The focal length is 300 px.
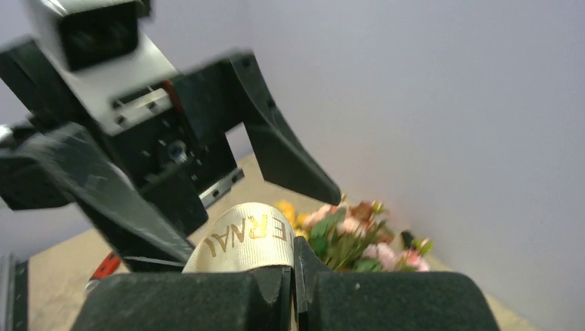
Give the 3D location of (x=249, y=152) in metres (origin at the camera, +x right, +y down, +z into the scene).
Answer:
(-0.160, -0.054, 0.991)

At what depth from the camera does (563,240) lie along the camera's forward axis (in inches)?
16.01

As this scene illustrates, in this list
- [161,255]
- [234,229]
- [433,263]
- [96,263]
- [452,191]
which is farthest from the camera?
[96,263]

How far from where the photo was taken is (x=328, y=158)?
789mm

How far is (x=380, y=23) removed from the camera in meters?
0.506

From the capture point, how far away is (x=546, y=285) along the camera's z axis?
1.475ft

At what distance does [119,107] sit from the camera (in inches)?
6.75

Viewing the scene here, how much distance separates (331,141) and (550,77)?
452mm

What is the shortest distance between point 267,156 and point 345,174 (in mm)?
554

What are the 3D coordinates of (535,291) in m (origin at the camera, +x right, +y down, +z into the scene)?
(0.375, 0.193, 0.466)

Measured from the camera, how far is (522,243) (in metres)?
0.455

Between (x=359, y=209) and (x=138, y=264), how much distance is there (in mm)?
507

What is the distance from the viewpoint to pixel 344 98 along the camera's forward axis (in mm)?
649

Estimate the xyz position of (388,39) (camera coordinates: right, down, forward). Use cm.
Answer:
(15.4, -22.0, 50.7)

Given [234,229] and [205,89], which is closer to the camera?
[234,229]

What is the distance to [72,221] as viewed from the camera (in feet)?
2.469

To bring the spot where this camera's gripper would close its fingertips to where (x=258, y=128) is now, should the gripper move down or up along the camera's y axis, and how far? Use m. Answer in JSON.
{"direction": "up", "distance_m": 0.064}

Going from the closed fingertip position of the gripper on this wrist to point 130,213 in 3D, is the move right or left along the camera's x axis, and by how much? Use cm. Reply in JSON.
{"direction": "left", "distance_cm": 7.9}

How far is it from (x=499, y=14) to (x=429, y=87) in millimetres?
134

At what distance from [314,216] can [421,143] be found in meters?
0.259

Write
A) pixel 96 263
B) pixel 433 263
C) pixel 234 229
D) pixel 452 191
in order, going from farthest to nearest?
pixel 96 263 → pixel 433 263 → pixel 452 191 → pixel 234 229

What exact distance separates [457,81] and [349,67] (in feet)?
0.724

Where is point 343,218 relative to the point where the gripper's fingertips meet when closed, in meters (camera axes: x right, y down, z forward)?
(0.098, 0.069, 0.487)

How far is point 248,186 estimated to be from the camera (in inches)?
33.69

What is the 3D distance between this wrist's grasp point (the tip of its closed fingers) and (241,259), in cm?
4.6

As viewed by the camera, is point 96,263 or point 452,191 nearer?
point 452,191

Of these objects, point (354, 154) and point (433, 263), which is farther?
point (354, 154)
